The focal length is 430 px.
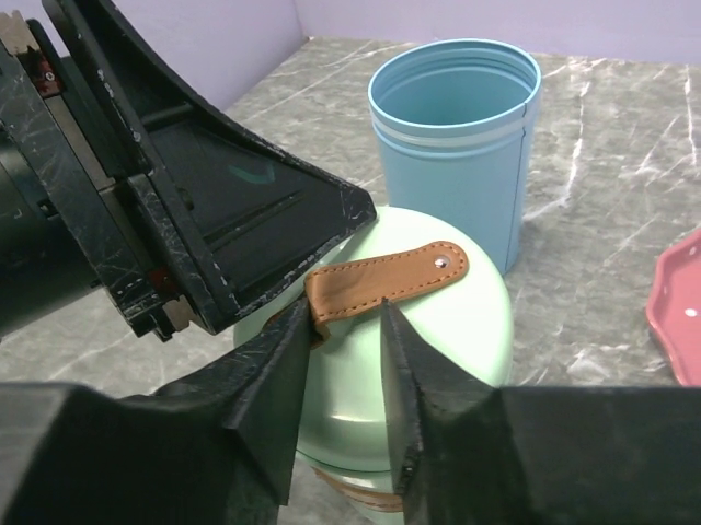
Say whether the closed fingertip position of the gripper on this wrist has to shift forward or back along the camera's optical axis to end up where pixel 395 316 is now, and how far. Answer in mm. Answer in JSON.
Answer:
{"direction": "back", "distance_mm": 21}

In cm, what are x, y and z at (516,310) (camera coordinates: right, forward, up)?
(12.1, 33.0, -3.8)

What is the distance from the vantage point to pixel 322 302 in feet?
0.477

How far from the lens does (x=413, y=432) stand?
0.075m

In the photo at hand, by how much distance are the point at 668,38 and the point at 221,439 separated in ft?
2.047

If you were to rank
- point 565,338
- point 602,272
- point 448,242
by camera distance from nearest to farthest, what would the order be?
point 448,242 → point 565,338 → point 602,272

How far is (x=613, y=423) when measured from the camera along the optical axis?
1.25 inches

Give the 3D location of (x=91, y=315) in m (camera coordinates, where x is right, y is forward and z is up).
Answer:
(-0.258, 0.412, -0.053)

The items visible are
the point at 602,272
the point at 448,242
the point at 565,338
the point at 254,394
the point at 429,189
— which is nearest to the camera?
the point at 254,394

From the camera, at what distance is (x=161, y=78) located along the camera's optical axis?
4.62 inches

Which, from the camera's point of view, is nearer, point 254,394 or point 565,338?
point 254,394

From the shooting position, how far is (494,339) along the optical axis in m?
0.146

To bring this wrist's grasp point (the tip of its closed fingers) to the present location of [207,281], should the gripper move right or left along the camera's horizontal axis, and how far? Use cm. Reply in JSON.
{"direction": "left", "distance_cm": 3.7}

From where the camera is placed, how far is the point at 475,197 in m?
0.273

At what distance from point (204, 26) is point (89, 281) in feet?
1.909

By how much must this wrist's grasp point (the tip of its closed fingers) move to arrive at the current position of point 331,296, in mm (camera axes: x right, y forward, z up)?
(-4, -2, 6)

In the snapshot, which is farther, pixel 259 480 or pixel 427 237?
pixel 427 237

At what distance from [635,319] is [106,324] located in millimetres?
447

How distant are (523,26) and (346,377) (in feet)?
1.898

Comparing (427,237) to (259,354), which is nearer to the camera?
(259,354)

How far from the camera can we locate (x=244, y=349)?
3.97 inches

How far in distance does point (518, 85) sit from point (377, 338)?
224mm

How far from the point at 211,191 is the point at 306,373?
0.068 m

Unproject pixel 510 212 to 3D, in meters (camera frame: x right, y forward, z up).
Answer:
(0.106, 0.300, 0.033)

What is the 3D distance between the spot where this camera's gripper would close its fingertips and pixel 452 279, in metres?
0.043

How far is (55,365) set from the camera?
38.1 cm

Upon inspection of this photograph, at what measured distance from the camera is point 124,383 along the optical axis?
0.356 meters
